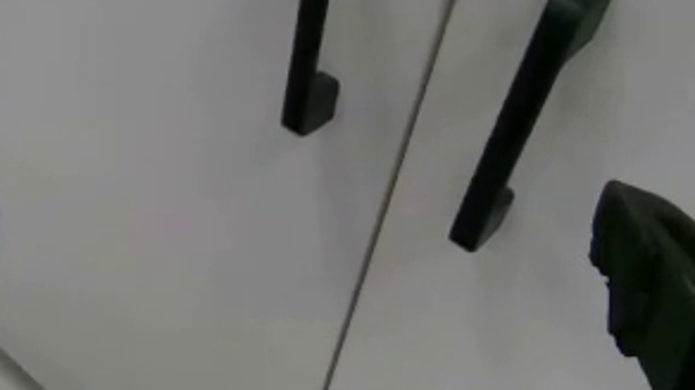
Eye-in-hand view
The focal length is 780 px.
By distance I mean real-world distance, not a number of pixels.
1. Please compute the straight-line distance between point (501, 131) and point (24, 274).
About 18.5 inches.
2. Please compute the straight-line distance between point (232, 238) and point (86, 10).
About 5.2 inches.
3. Please compute the straight-line distance between point (405, 215) and point (641, 243).
About 7.9 inches.
4. Depth to point (86, 10), please.
About 14.6 inches.
